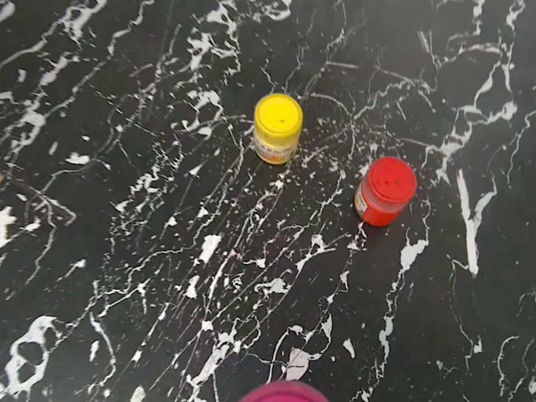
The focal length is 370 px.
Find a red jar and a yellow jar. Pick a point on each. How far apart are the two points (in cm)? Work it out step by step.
Red jar: at (386, 189), depth ≈ 24.4 cm
Yellow jar: at (279, 112), depth ≈ 25.5 cm
Offset across the image ≈ 8.7 cm
Depth offset = 25.5 − 24.4 = 1.1 cm
Straight-line distance = √(offset across the image² + depth offset²) = √(8.7² + 1.1²) = 8.8 cm
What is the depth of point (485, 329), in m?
0.256
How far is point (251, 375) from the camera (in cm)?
22.9
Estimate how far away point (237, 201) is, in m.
0.268
